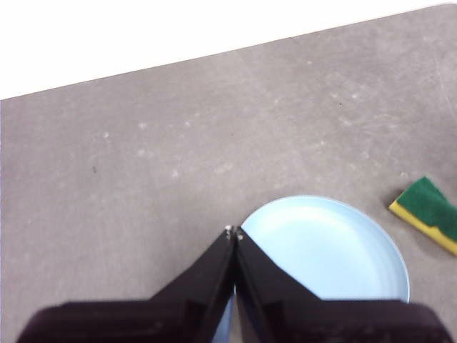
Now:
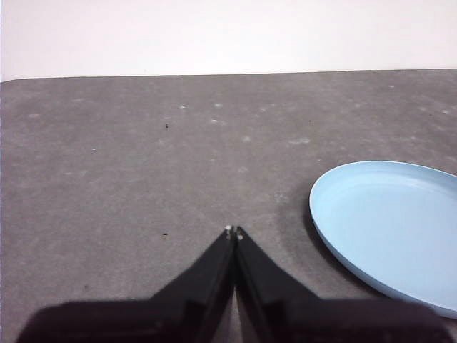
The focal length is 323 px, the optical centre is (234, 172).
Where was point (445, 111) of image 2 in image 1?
[354, 95]
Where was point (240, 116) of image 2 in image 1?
[167, 140]
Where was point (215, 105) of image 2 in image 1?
[139, 126]
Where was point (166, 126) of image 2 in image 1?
[94, 169]
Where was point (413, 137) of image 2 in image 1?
[322, 141]
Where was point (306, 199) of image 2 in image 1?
hidden
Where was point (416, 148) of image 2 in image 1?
[324, 157]
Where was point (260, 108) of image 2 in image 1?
[184, 123]
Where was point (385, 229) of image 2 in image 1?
[291, 271]
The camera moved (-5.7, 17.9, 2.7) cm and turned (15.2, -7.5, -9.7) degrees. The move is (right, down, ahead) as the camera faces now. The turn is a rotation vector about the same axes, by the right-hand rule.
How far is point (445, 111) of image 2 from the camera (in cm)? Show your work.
Match in image 1: (354, 95)
Lens distortion: small
Without the rotation = (354, 95) rotated by (-15.2, 7.5, 9.7) degrees = (407, 206)
Shift in y = 206 - 111 = 95 px
Pixels from centre = 206 - 172 = 34 px
Depth = (focal length * move down - pixels from centre * move ahead) / shift = (323 * 17.9 - 34 * 2.7) / 95 = (5781.7 - 91.8) / 95 = 5689.9 / 95 = 59.9 cm
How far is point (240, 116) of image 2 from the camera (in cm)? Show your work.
Match in image 1: (167, 140)
Lens distortion: small
Without the rotation = (167, 140) rotated by (-15.2, 7.5, 9.7) degrees = (209, 219)
Shift in y = 219 - 116 = 103 px
Pixels from centre = 219 - 172 = 47 px
Depth = (focal length * move down - pixels from centre * move ahead) / shift = (323 * 17.9 - 47 * 2.7) / 103 = (5781.7 - 126.9) / 103 = 5654.8 / 103 = 54.9 cm
